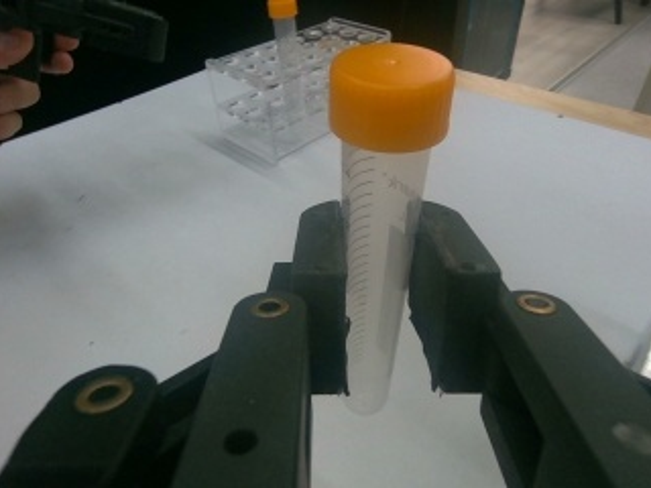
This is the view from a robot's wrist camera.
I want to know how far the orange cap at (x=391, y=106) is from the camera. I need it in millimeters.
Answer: 64 millimetres
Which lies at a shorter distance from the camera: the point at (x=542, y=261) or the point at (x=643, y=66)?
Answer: The point at (x=542, y=261)
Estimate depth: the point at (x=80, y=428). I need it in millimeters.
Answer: 52 millimetres
